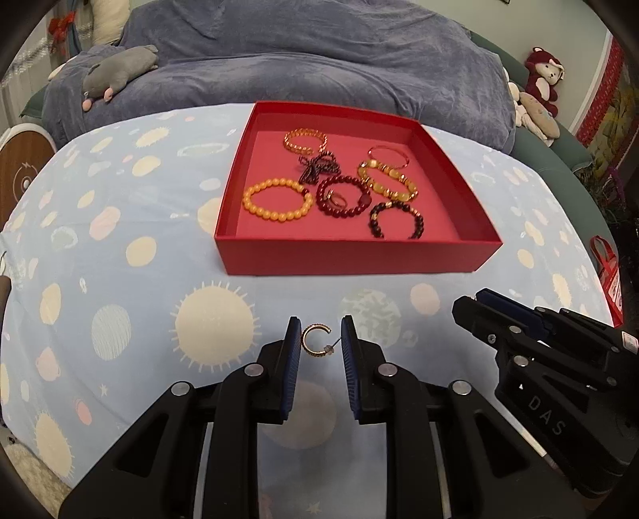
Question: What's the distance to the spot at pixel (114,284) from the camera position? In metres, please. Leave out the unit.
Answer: 0.161

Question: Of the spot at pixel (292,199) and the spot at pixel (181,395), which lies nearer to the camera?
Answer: spot at pixel (181,395)

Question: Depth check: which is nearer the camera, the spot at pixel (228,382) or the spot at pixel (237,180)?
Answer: spot at pixel (228,382)

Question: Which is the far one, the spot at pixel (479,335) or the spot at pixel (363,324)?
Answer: spot at pixel (363,324)

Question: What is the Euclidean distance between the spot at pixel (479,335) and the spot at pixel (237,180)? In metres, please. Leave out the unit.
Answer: 0.219

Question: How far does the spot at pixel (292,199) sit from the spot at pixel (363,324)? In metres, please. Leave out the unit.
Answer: 0.139

